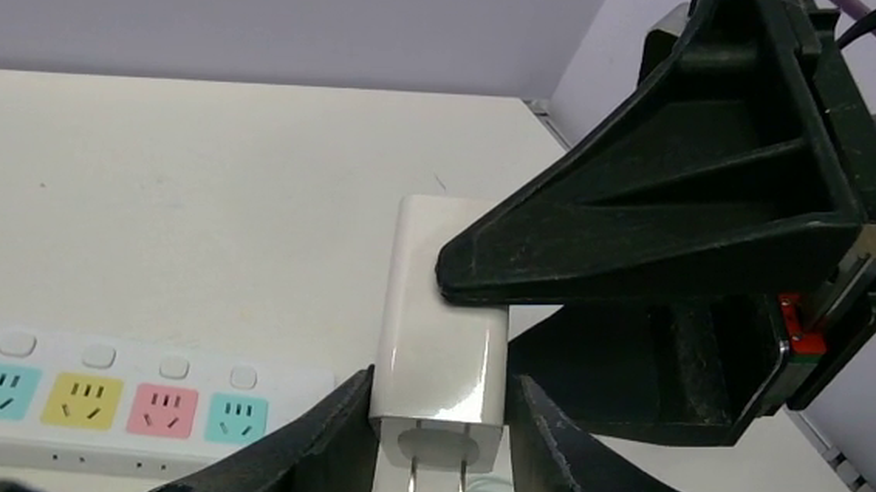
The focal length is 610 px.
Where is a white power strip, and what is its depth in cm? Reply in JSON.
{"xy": [70, 403], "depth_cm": 33.6}
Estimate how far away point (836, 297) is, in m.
0.134
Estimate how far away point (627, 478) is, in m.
0.084
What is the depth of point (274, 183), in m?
0.556
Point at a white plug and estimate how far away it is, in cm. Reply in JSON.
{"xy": [437, 396], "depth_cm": 12.3}
